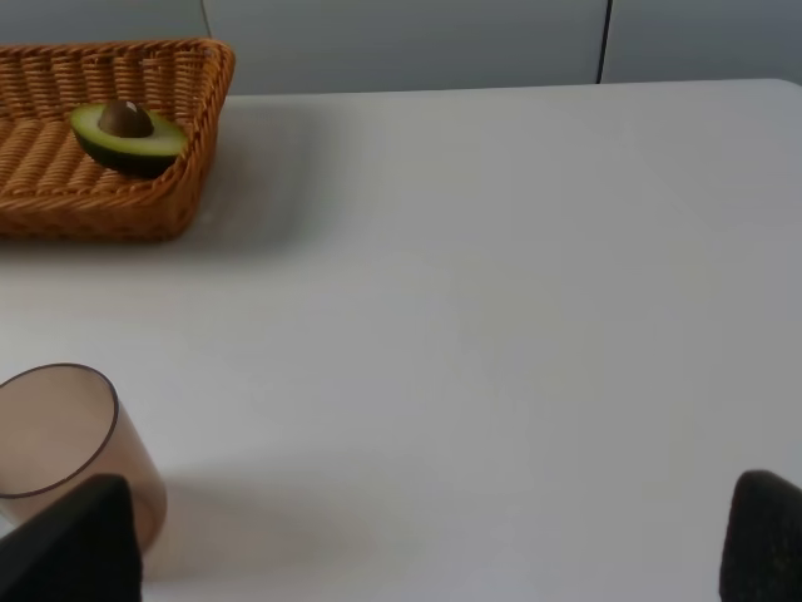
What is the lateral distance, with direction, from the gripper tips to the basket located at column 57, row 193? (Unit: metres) Best guess: 0.222 metres left.
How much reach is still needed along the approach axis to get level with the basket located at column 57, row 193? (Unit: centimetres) About 38.0 centimetres along the axis.
